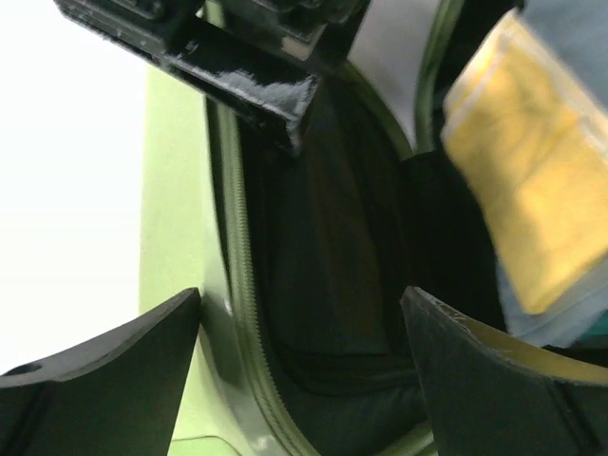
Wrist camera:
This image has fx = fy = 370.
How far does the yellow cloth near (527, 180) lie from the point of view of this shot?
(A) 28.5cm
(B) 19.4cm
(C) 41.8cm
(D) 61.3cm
(A) 28.5cm

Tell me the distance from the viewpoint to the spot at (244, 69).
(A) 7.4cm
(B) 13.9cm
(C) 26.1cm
(B) 13.9cm

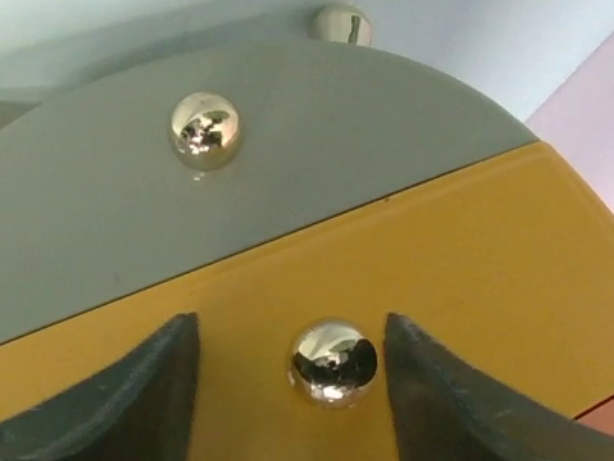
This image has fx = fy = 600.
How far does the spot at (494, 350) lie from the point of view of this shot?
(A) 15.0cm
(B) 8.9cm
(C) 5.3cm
(A) 15.0cm

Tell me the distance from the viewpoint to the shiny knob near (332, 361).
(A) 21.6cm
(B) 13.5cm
(B) 13.5cm

